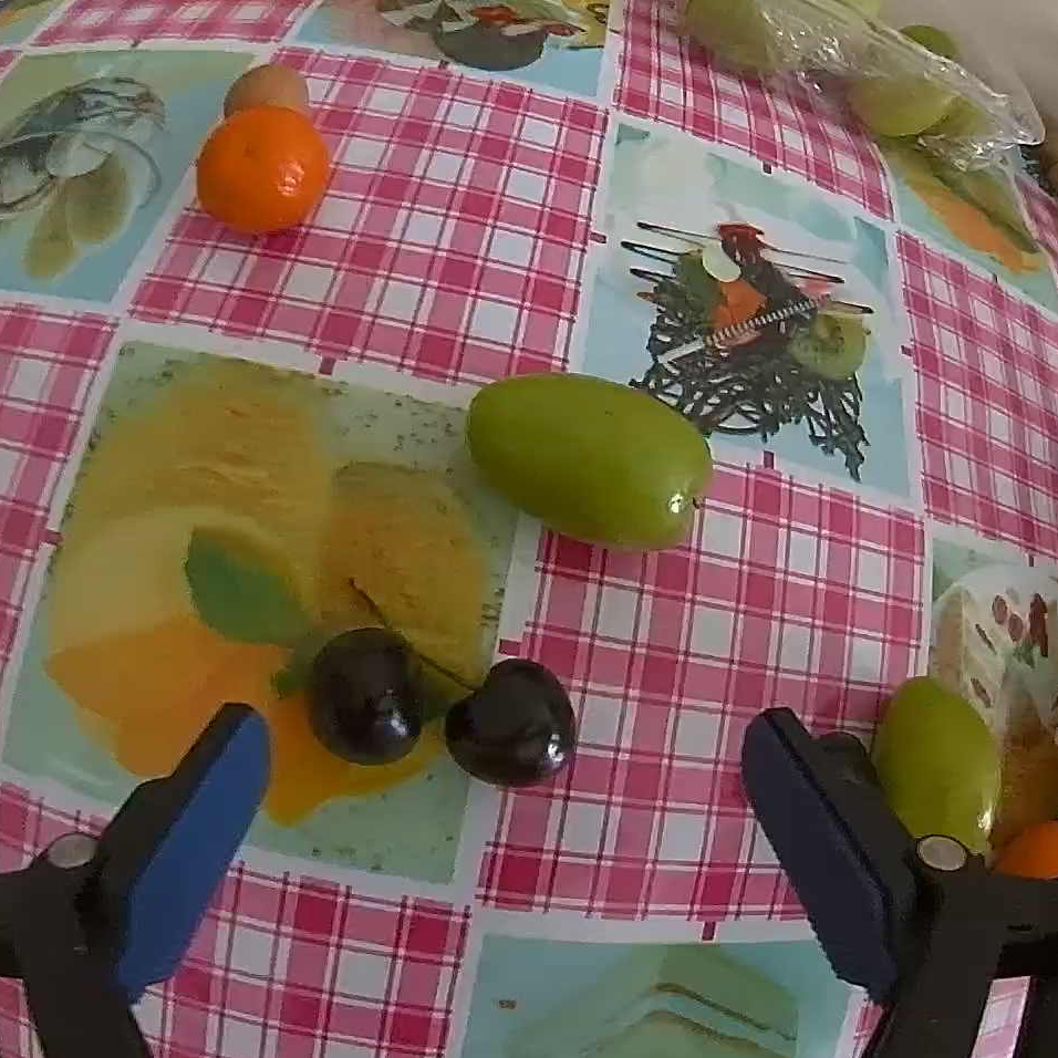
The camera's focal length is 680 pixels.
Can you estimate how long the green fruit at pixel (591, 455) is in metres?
0.053
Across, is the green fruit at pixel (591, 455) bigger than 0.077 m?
No
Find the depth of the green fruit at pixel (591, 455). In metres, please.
0.139
